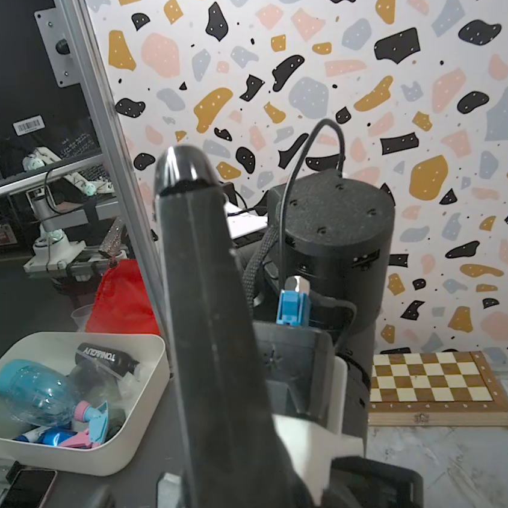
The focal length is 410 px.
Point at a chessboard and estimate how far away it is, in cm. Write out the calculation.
Location: (442, 388)
Opposite edges: (440, 352), (440, 425)
Apparent size = 425 - 352 = 73 px
Real size ~ 12.0 cm
Distance from the camera = focal length * real size / apparent size = 410 * 12.0 / 73 = 67.4 cm
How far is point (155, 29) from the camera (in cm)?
58.7
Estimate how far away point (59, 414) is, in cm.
69.1
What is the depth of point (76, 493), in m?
0.626
